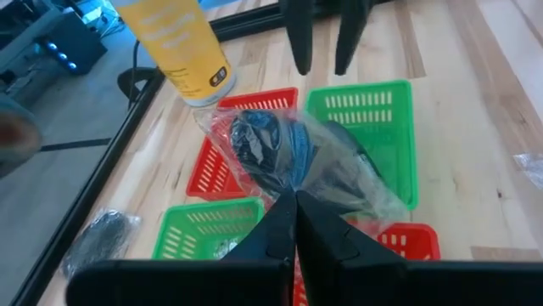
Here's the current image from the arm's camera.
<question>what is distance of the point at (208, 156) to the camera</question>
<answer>around 33.9 cm</answer>
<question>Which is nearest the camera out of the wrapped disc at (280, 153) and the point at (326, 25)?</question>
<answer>the wrapped disc at (280, 153)</answer>
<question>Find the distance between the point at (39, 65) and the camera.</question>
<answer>around 307.3 cm</answer>
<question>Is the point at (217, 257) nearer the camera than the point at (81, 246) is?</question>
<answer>yes</answer>
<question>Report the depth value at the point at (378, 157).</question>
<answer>around 31.1 cm</answer>
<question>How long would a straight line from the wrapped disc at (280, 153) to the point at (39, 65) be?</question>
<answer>around 408.7 cm</answer>
